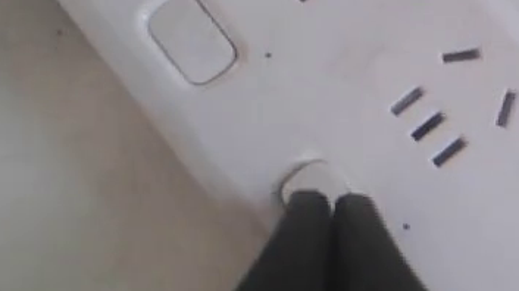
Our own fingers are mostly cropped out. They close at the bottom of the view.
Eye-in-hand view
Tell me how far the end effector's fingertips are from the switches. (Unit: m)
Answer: 0.054 m.
